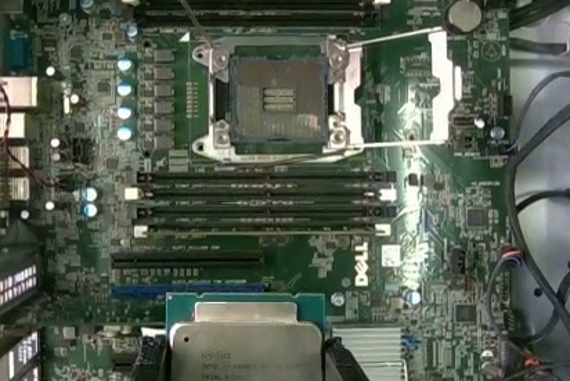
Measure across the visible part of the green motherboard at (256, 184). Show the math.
Actual size ≈ 27.8 cm
Edge pixels: (46, 179), (501, 190)
Apparent size = √((501 - 46)² + (190 - 179)²) = 455 px
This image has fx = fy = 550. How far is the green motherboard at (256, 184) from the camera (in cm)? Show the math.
Depth = focal length · actual size / apparent size = 550 · 27.8 / 455 = 33.6 cm
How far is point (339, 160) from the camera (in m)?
0.334
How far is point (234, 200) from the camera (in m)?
0.331
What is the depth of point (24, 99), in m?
0.304
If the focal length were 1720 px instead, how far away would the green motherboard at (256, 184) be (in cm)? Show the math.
Depth = focal length · actual size / apparent size = 1720 · 27.8 / 455 = 105.1 cm
